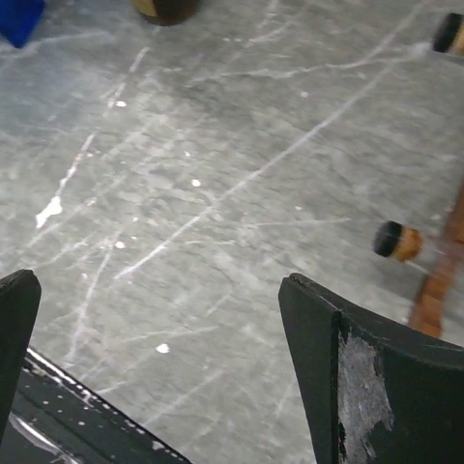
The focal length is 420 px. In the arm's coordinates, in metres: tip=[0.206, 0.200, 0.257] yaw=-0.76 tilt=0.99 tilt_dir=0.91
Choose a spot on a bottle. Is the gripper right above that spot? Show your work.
Bottle: pixel (455, 39)
Spot straight below the gripper: (212, 278)
Gap right in the image ≈ 0.196 m
Gap up in the image ≈ 0.183 m
Image right, in the arm's axes = (cos(yaw), sin(yaw)) = (cos(-0.76), sin(-0.76)) = (0.725, -0.689)
Image up, in the arm's axes = (-sin(yaw), cos(yaw)) = (0.689, 0.725)
Move = gap right · image right + gap up · image up = 0.196 · (0.725, -0.689) + 0.183 · (0.689, 0.725) = (0.268, -0.002) m
Goal = tip + move = (0.206, 0.200) + (0.268, -0.002) = (0.474, 0.198) m
Distance to move = √(0.268² + (-0.002)²) = 0.268 m
Lined up (within 0.02 m)? 0.268 ≥ 0.02, so no
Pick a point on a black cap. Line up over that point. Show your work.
Black cap: pixel (388, 237)
Spot straight below the gripper: (212, 278)
Gap right in the image ≈ 0.139 m
Gap up in the image ≈ 0.030 m
Image right, in the arm's axes = (cos(yaw), sin(yaw)) = (cos(-0.76), sin(-0.76)) = (0.725, -0.689)
Image up, in the arm's axes = (-sin(yaw), cos(yaw)) = (0.689, 0.725)
Move = gap right · image right + gap up · image up = 0.139 · (0.725, -0.689) + 0.030 · (0.689, 0.725) = (0.121, -0.074) m
Goal = tip + move = (0.206, 0.200) + (0.121, -0.074) = (0.327, 0.126) m
Distance to move = √(0.121² + (-0.074)²) = 0.142 m
Lined up before the move (within 0.02 m)? 0.142 ≥ 0.02, so no
